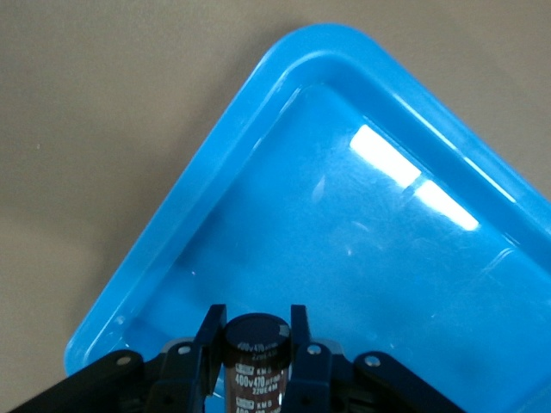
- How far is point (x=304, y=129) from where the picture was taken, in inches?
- 7.3 in
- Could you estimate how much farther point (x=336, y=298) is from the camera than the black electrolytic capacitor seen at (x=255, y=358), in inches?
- 3.6 in
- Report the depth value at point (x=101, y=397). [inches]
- 3.8 in
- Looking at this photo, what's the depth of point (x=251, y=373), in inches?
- 5.1 in
